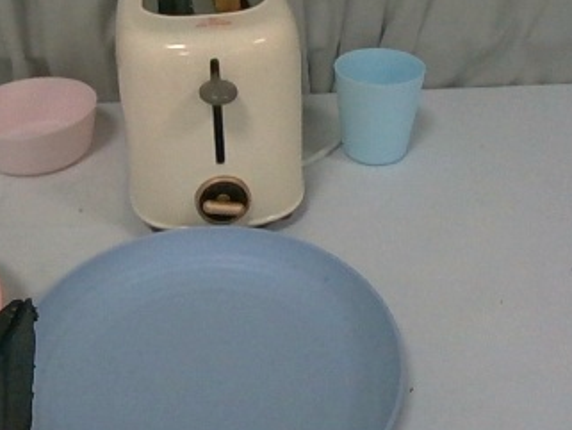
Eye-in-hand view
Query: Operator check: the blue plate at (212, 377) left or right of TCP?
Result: left
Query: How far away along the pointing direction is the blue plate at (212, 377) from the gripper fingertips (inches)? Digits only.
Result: 8.5
